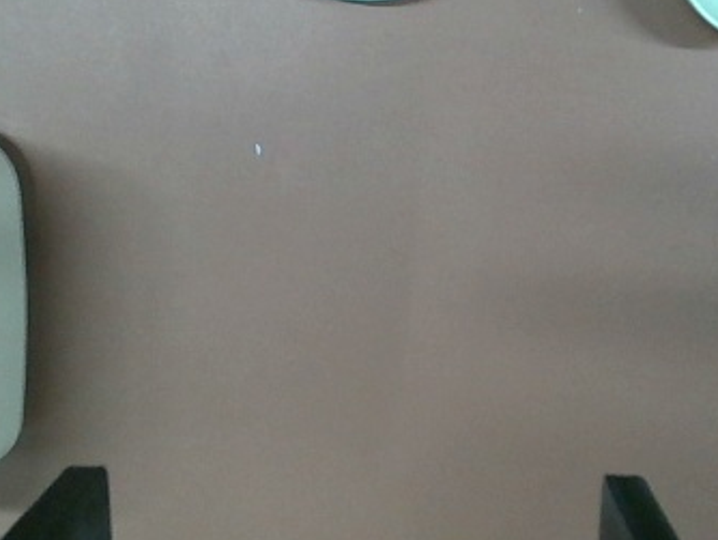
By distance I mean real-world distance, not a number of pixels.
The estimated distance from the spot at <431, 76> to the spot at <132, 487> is 38cm.
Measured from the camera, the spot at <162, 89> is 58cm away.
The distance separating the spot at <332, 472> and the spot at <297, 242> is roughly 17cm.
